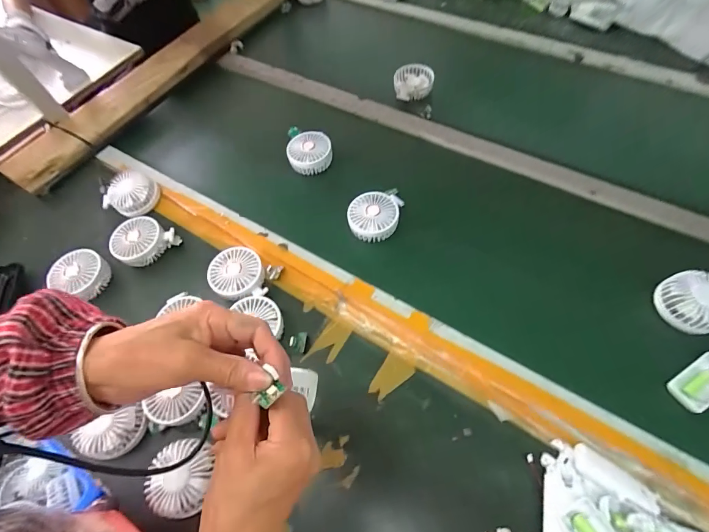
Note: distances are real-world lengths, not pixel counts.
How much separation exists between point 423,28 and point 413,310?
1.019 metres

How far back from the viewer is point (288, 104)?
3.035ft

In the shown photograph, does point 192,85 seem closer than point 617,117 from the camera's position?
No

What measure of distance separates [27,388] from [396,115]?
73.0 cm

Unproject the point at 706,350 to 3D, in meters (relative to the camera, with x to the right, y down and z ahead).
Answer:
(0.483, 0.116, 0.497)

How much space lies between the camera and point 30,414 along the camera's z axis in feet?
0.735

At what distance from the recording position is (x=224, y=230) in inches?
26.72

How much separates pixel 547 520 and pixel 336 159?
78.8 cm

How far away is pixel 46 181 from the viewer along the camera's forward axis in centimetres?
77.3

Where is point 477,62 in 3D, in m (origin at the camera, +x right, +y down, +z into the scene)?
(0.295, -0.489, 0.868)

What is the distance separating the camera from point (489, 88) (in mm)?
889

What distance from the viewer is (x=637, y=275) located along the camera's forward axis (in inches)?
20.69

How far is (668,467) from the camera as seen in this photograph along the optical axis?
43.3cm

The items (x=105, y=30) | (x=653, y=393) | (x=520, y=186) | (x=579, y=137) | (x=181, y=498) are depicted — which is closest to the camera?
(x=181, y=498)

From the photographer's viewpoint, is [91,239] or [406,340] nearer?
[406,340]

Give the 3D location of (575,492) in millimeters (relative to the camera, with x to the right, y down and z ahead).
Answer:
(262, 269, 429)

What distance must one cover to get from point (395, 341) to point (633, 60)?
2.537 ft

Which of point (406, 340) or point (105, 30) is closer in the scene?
point (406, 340)

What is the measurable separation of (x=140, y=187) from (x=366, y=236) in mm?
456

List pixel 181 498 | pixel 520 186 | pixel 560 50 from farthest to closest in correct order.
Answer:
pixel 560 50, pixel 520 186, pixel 181 498

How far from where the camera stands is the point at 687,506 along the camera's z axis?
42.9 cm

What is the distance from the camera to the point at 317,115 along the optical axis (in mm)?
864

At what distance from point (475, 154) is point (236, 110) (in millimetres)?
681
